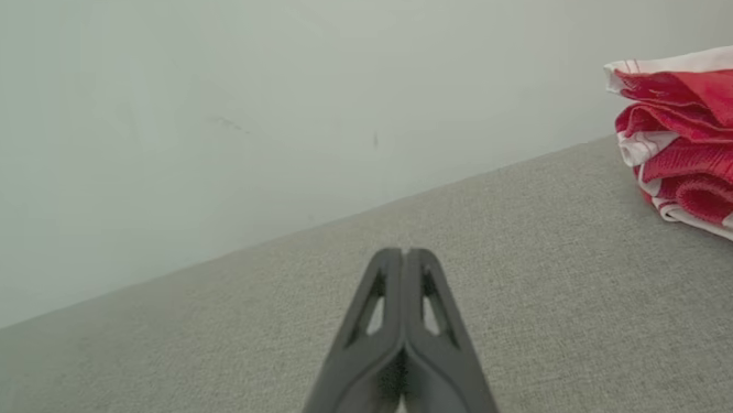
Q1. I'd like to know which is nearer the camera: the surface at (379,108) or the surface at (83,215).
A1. surface at (379,108)

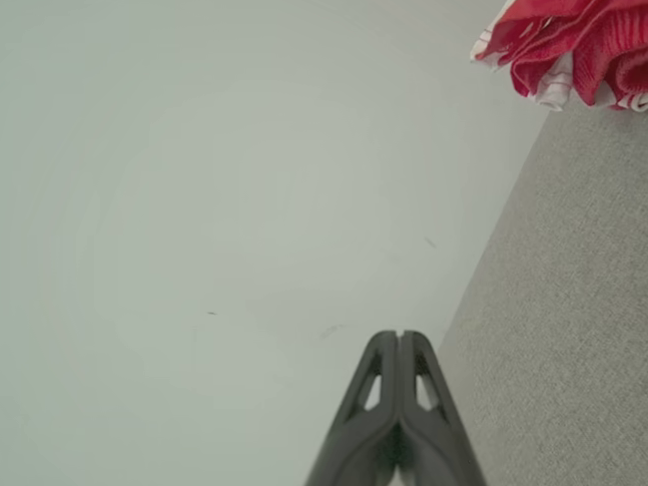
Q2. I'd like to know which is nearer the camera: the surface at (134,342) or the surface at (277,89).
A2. surface at (277,89)

